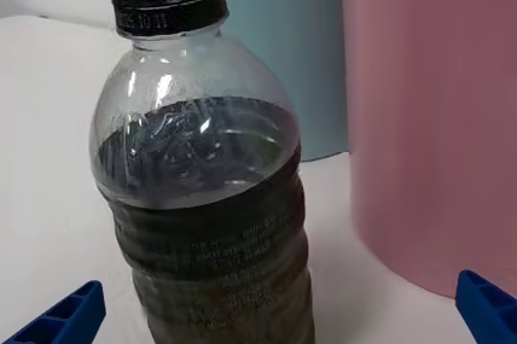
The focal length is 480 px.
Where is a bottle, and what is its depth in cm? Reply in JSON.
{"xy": [197, 164], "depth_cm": 13.0}
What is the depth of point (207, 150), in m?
0.131
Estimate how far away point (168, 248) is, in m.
0.139
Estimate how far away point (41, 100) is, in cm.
50.2
